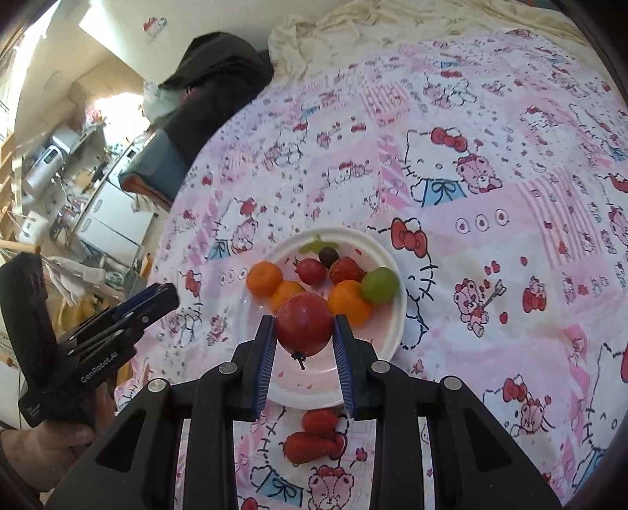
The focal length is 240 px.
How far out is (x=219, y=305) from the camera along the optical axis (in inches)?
13.41

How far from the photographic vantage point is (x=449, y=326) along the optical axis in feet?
0.582

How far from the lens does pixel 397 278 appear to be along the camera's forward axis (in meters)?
0.203

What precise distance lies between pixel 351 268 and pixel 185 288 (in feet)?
0.908

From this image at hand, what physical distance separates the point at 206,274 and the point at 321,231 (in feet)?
0.651

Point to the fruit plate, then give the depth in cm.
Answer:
(395, 333), 19.0 cm

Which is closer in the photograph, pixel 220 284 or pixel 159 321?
pixel 220 284

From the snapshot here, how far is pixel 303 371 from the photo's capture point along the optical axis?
235 mm

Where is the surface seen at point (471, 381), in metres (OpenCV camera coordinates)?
(0.131, 0.094, 0.138)

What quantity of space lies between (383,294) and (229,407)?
0.164m

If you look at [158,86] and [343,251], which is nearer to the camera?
[343,251]

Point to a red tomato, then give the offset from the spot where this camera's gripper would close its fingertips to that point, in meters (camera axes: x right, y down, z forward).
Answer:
[303,325], offset (-0.001, -0.007, -0.022)

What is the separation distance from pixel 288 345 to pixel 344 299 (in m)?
0.115

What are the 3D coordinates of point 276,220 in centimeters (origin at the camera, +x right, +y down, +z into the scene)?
(-4.1, -5.9, 34.6)

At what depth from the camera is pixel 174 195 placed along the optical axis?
531 mm

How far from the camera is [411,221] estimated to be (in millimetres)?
222

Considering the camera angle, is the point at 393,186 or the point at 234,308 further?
the point at 234,308

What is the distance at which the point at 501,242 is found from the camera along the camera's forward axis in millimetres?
166

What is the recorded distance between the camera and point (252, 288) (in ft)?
0.893
